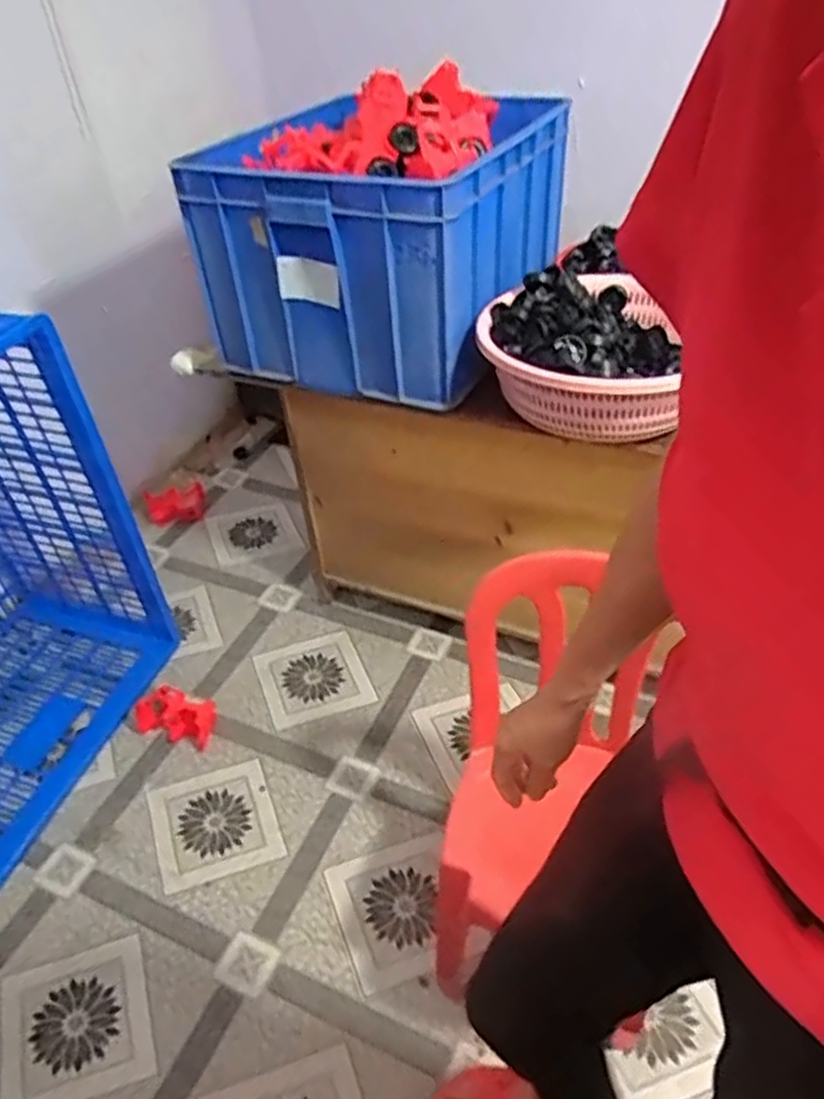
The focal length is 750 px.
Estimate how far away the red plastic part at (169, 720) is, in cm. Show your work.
Edge pixels: (135, 704), (214, 728)
Physical size ≈ 17.2 cm
Size in the image = √((214 - 135)² + (728 - 704)²) = 83 px
Depth = focal length · physical size / size in the image = 750 · 17.2 / 83 = 155.4 cm
